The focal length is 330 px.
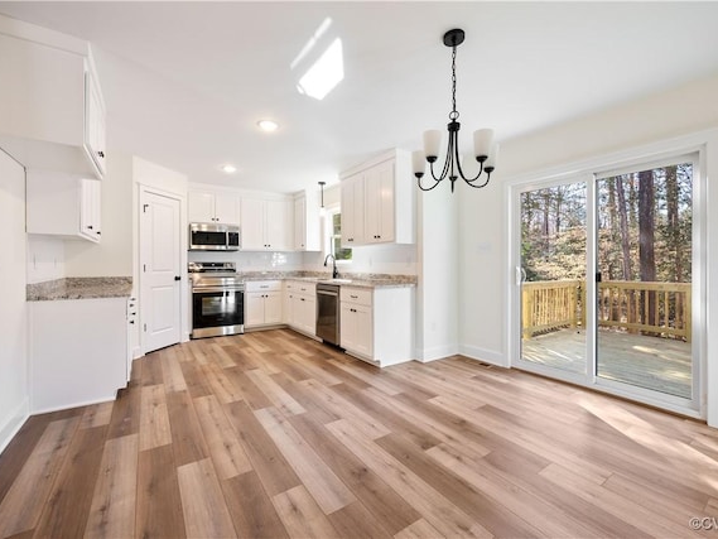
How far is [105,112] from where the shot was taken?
110 inches

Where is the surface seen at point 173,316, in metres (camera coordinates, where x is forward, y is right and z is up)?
(4.51, -2.54, -0.64)

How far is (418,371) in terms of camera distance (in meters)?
3.44

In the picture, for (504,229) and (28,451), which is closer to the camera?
(28,451)

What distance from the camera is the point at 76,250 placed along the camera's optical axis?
3.62 m

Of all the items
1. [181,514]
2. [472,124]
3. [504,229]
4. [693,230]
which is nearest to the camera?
[181,514]

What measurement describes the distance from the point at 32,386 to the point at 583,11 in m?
4.37

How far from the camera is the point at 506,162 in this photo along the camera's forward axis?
356cm

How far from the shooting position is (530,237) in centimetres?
351

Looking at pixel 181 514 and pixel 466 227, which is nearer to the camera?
pixel 181 514

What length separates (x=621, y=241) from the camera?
9.27ft

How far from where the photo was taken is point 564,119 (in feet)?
9.70

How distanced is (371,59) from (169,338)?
422 cm

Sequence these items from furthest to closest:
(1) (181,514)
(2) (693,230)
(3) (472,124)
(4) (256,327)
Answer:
(4) (256,327), (3) (472,124), (2) (693,230), (1) (181,514)

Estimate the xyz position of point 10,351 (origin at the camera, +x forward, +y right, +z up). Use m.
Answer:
(2.23, -2.34, -0.55)

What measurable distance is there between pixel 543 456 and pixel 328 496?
50.4 inches

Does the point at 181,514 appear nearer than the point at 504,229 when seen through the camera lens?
Yes

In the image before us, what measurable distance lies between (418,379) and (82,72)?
342 centimetres

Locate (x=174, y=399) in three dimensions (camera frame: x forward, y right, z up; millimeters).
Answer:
(2757, -1543, -1092)

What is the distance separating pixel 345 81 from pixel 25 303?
9.47 feet

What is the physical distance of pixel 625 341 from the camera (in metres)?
2.88

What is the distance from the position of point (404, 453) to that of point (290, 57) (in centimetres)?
256

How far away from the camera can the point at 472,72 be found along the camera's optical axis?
223 centimetres
